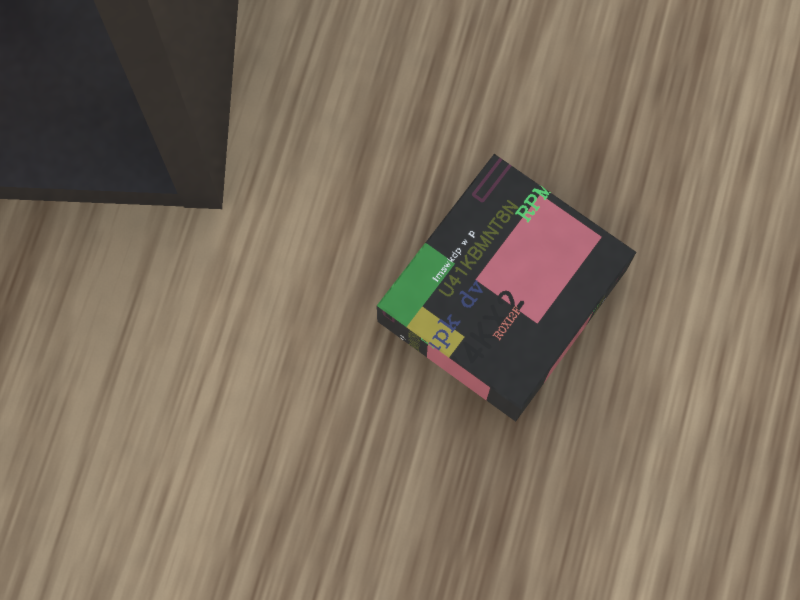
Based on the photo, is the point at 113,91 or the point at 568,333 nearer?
the point at 568,333

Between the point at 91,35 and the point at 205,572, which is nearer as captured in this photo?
the point at 205,572

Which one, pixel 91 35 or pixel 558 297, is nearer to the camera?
pixel 558 297

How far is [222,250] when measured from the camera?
63.1 centimetres

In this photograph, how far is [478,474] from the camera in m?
0.606

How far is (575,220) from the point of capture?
0.605 m

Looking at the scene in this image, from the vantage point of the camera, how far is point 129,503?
603mm

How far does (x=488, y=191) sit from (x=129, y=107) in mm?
157

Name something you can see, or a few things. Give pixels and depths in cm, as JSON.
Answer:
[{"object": "box", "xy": [504, 286], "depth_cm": 59.8}]

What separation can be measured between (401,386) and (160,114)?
157 mm

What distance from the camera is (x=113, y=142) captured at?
626mm

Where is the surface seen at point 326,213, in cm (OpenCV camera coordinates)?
(-3.1, -3.7, 63.5)

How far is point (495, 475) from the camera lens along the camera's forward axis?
606 millimetres

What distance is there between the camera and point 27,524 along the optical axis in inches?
23.65

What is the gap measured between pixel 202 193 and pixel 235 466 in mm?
114

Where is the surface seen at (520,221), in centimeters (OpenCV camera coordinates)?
(4.9, -3.2, 60.5)

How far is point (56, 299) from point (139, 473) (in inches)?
3.26

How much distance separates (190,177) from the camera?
1.961 feet
